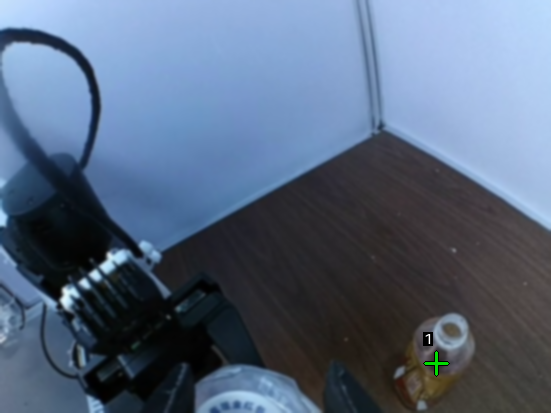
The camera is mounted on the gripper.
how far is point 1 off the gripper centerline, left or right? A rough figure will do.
From here, 16 centimetres to the right.
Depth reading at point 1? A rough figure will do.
25 centimetres, roughly.
